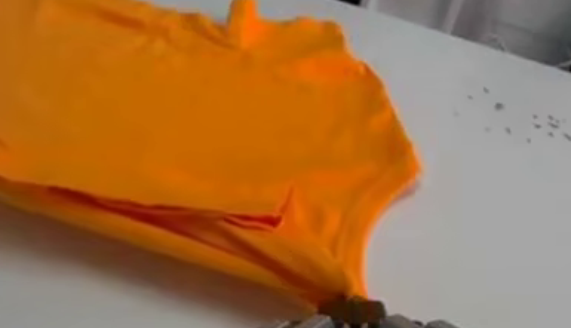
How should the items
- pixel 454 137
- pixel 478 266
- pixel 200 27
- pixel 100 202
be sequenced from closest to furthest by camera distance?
pixel 100 202
pixel 478 266
pixel 454 137
pixel 200 27

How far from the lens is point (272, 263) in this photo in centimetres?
27.2

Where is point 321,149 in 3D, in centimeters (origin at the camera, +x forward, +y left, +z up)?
(37.0, -2.7, 1.1)

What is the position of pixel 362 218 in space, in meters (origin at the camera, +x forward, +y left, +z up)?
(0.310, -0.050, -0.035)

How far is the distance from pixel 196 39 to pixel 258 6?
12.7cm

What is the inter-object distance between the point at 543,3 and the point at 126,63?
64.70 inches

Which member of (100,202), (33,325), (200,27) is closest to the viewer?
(33,325)

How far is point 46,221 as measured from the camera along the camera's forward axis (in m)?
0.28

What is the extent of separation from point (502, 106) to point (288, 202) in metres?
0.28

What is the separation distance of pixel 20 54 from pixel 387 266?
0.34 meters

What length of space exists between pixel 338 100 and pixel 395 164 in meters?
0.10

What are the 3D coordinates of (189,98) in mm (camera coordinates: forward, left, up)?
(402, 75, 51)

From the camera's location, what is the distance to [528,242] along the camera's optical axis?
12.70 inches

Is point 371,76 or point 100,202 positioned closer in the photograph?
point 100,202

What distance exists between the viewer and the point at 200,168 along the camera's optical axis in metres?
0.34

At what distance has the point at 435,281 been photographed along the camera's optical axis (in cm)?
28.5

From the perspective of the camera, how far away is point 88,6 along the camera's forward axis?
1.598 feet

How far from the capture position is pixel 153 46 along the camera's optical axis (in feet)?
1.49

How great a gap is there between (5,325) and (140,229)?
7.4cm

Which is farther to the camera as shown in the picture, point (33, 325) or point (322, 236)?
point (322, 236)

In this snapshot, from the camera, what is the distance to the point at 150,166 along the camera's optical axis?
330mm

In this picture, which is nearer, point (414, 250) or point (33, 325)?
point (33, 325)

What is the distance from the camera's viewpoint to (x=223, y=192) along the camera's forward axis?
0.32m
